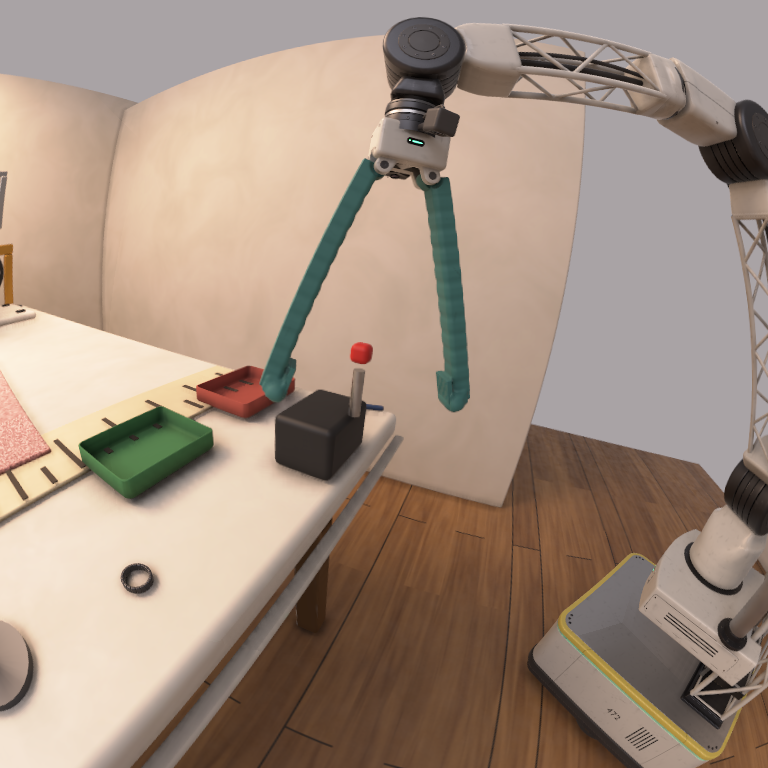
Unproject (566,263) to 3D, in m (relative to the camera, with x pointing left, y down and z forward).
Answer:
(-0.717, -0.473, 1.203)

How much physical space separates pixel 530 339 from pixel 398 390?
24.22 inches

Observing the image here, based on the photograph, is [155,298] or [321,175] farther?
[155,298]

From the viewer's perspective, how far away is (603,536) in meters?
1.388

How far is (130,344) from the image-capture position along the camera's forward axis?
34.61 inches

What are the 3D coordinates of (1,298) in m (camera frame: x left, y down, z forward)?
(2.517, -0.563, 1.277)

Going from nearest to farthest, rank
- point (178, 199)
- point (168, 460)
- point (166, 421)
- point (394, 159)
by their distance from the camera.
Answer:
point (394, 159), point (168, 460), point (166, 421), point (178, 199)

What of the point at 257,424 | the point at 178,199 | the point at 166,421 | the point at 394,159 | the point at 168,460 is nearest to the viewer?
the point at 394,159

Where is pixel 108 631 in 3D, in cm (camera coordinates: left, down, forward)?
(23.0, 20.7, 17.8)

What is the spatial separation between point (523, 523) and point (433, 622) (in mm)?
734

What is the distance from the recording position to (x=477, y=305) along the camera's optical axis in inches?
53.73

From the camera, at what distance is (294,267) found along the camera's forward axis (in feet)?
5.127

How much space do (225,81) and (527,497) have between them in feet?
9.546

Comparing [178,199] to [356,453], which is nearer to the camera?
[356,453]

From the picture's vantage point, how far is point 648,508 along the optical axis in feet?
5.281

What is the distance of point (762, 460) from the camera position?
41.0 cm

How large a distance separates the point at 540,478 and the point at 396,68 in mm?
2048

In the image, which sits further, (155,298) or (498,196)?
(155,298)

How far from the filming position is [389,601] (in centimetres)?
101.6

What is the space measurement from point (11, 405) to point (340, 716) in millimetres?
1024

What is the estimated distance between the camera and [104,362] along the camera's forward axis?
2.345 feet

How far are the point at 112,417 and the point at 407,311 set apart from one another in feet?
3.904

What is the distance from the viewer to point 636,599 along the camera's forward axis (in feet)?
2.339
